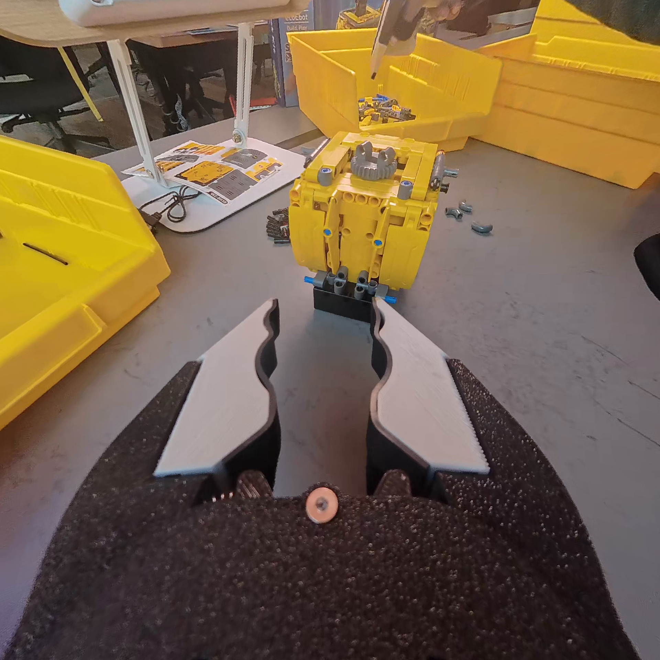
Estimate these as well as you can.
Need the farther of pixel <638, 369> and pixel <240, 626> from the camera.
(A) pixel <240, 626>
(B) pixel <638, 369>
B
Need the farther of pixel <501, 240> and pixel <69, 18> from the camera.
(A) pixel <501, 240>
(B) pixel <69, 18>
A
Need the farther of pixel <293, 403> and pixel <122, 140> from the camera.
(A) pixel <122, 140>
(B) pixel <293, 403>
A
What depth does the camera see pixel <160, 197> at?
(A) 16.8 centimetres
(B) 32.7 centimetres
B
